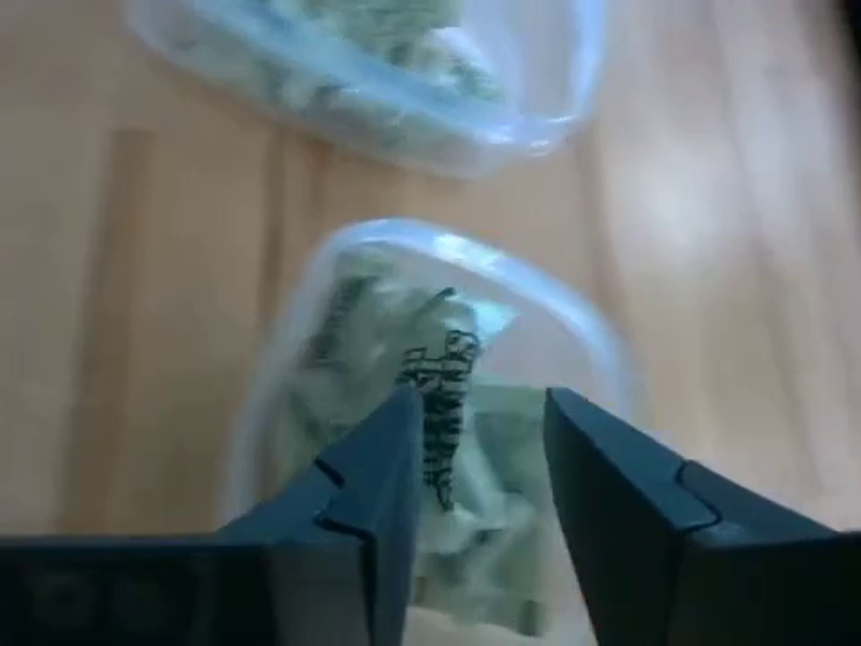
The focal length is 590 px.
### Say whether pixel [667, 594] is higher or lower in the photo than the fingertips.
lower

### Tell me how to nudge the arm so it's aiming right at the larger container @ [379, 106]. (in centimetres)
2.8 to the left, 5.4 up

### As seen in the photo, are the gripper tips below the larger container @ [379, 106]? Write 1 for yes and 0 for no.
1

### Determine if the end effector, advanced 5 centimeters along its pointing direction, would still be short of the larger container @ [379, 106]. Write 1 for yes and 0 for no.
1

